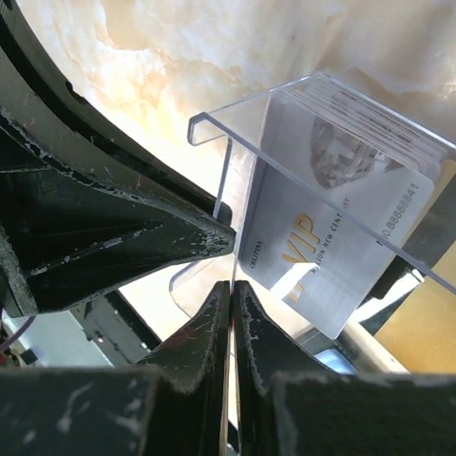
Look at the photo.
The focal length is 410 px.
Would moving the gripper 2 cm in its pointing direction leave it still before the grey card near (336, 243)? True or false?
False
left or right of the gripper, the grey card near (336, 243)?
Right
